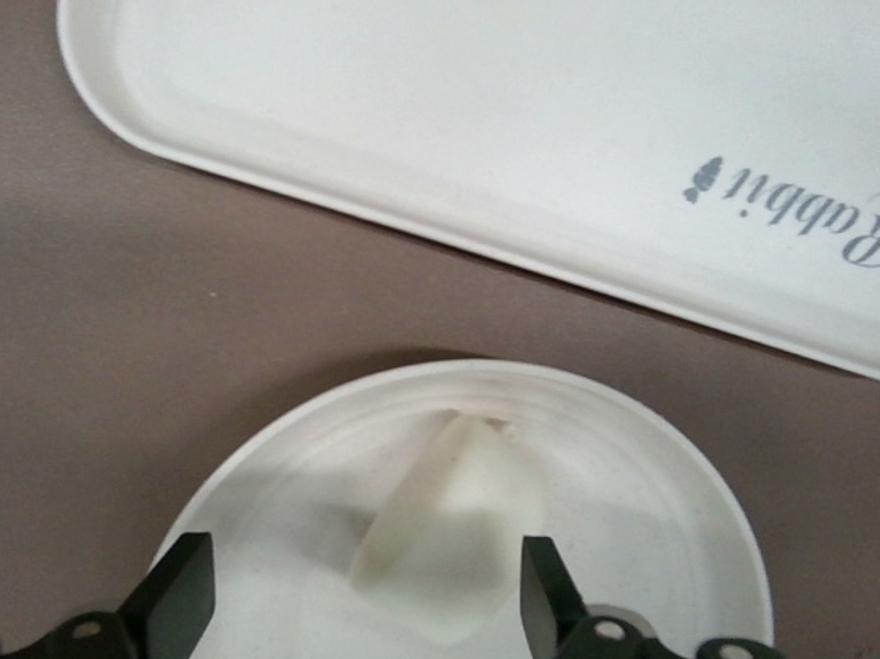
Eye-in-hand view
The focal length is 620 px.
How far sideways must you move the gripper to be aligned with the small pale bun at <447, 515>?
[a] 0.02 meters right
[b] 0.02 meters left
a
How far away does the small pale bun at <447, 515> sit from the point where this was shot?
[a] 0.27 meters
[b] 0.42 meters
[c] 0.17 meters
c
